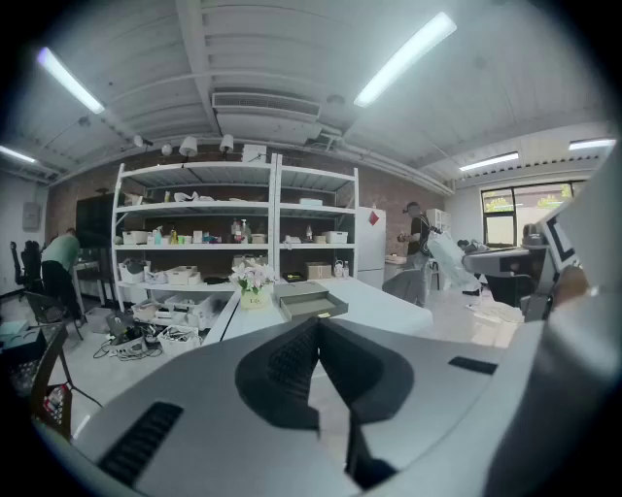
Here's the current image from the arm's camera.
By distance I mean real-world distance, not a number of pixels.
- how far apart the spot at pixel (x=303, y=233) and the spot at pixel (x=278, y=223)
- 77.3 cm
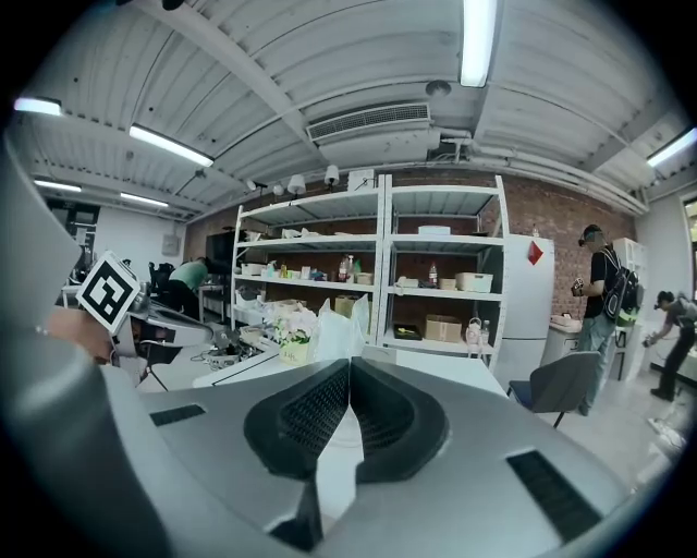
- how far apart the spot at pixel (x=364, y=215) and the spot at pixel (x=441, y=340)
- 161.1 cm
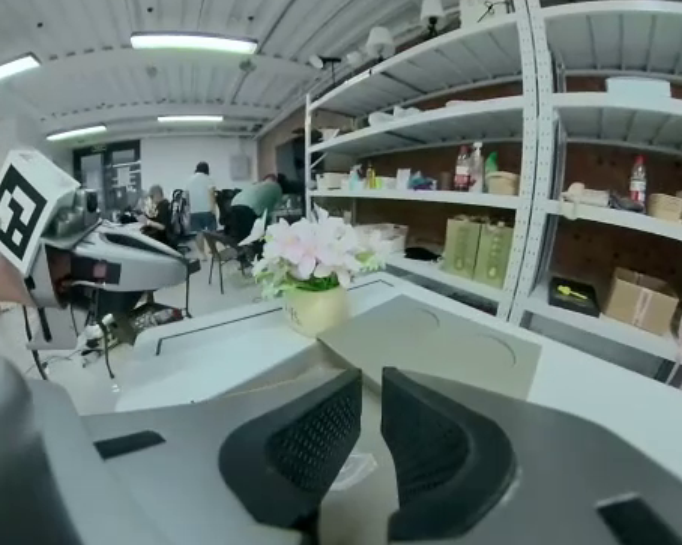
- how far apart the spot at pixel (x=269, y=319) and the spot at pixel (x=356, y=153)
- 224.4 cm
